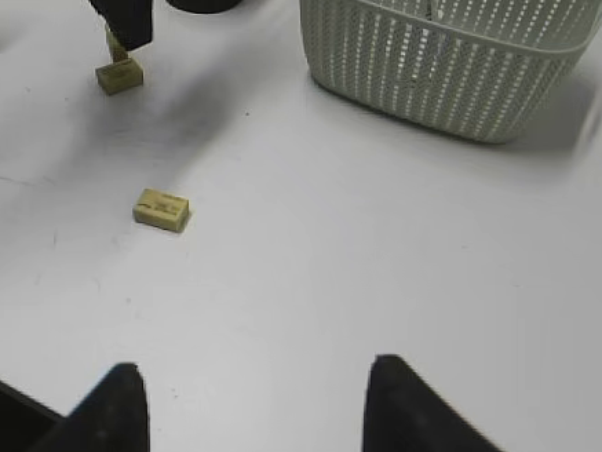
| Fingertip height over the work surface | 8.8 in |
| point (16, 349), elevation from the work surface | 0.0 in |
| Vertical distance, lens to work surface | 13.1 in |
